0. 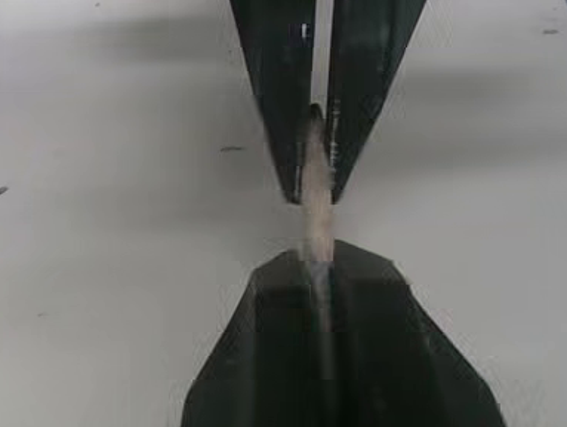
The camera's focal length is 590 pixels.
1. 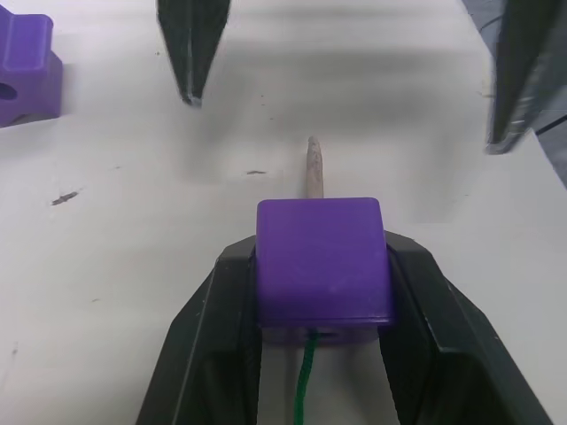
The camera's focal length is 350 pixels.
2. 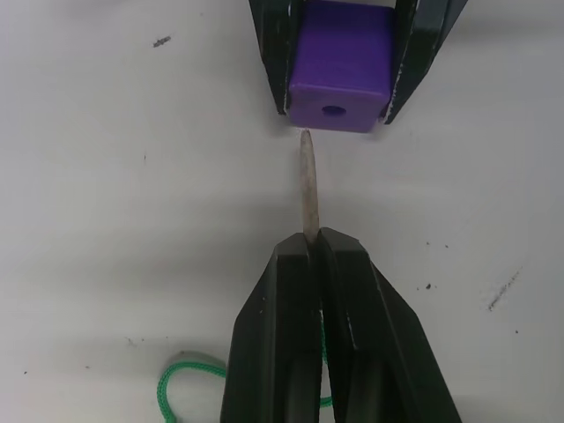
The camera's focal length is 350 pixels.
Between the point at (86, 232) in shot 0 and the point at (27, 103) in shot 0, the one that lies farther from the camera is the point at (27, 103) in shot 0.
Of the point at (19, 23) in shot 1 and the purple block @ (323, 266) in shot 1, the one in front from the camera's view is the purple block @ (323, 266) in shot 1.
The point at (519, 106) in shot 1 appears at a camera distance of 7.3 centimetres.
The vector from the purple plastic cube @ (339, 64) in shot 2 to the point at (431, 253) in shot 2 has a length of 6.8 centimetres.
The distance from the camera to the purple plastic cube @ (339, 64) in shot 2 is 9.7 centimetres.
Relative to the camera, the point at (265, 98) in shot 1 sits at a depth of 13.4 centimetres.
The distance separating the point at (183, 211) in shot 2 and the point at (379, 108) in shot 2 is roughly 7.5 centimetres.
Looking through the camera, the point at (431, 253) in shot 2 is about 11.7 centimetres away.
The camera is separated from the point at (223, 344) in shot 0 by 7.3 centimetres.
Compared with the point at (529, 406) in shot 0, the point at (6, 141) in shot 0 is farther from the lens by 4.3 centimetres.
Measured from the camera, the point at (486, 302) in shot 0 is 12.5 centimetres away.
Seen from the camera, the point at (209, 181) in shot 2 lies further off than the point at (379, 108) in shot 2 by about 2.4 centimetres.
